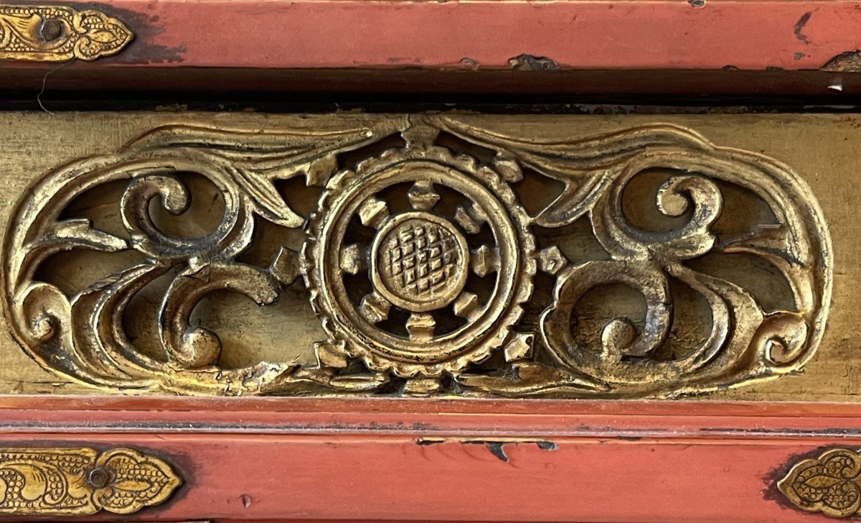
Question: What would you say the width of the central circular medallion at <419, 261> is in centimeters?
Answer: 3.6 centimetres.

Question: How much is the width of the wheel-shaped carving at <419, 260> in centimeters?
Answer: 8.2 centimetres.

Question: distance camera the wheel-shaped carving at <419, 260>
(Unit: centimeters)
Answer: 49.2 centimetres.

